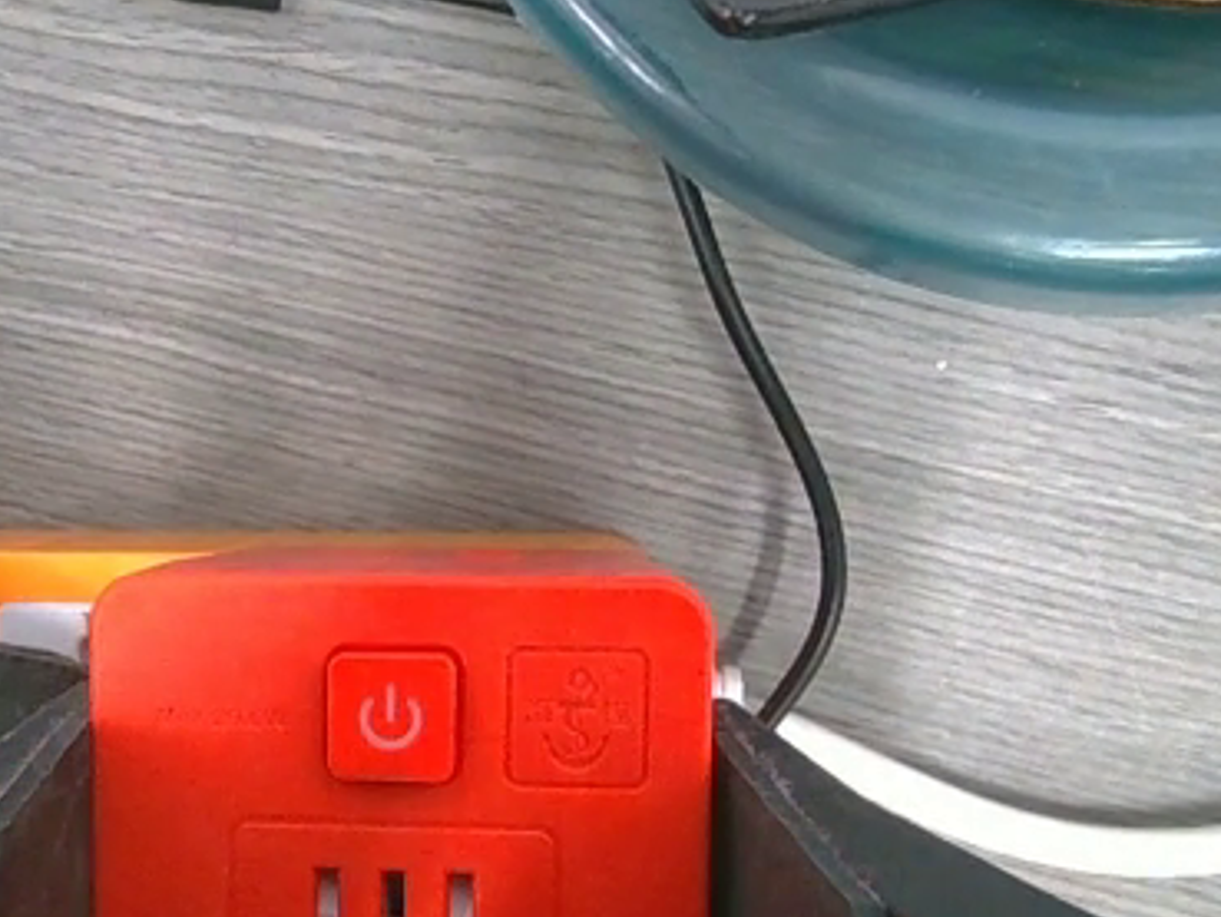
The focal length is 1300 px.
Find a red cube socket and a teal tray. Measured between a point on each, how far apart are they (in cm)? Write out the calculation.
Red cube socket: pixel (408, 776), depth ≈ 11.8 cm
Teal tray: pixel (1024, 144), depth ≈ 11.3 cm
Difference across the image ≈ 7.8 cm
Depth difference = 11.8 − 11.3 = 0.5 cm
Straight-line distance = √(difference across the image² + depth difference²) = √(7.8² + 0.5²) = 7.8 cm
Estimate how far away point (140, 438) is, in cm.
21.5
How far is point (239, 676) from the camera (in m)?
0.120
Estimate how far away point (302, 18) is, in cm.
20.4
